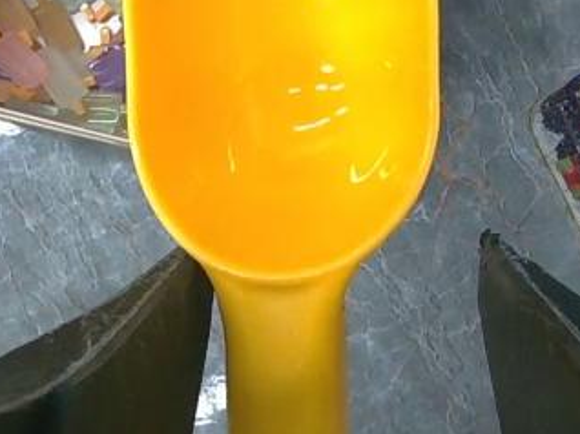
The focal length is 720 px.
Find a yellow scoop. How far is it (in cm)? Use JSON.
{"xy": [283, 92], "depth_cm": 15.4}
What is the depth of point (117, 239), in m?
0.31
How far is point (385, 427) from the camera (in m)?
0.32
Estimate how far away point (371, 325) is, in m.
0.32
